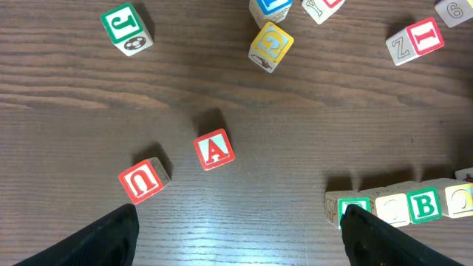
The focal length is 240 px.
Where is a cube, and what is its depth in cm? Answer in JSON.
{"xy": [417, 40], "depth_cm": 22.4}
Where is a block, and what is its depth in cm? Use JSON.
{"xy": [122, 21], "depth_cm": 21.5}
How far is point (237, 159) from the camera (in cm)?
24.6
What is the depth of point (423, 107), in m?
0.26
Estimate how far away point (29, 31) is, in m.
0.24
